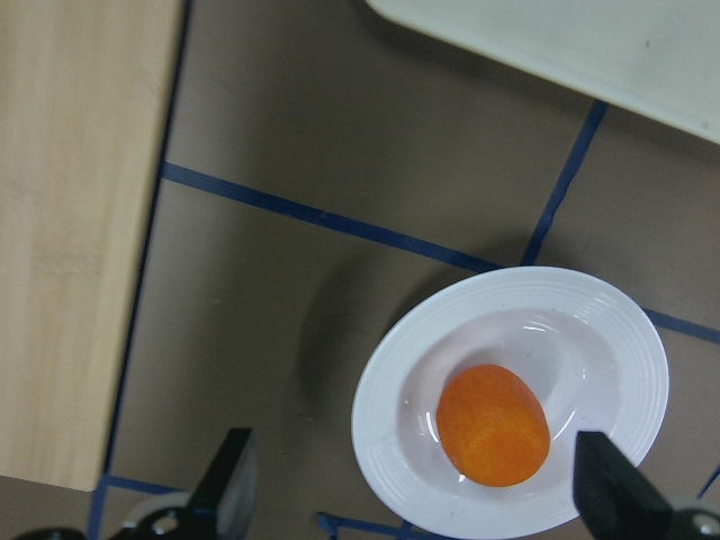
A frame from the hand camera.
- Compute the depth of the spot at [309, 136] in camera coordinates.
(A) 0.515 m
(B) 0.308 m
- (B) 0.308 m
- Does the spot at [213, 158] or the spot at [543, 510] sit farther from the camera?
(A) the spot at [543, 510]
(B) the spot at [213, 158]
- (A) the spot at [543, 510]
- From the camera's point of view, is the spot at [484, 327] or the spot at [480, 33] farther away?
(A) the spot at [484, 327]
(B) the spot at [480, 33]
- (A) the spot at [484, 327]
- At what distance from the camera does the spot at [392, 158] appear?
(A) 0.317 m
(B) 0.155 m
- (A) 0.317 m
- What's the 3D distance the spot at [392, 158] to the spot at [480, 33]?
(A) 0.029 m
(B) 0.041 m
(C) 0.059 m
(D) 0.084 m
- (D) 0.084 m
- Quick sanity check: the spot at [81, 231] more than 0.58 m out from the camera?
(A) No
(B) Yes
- (A) No
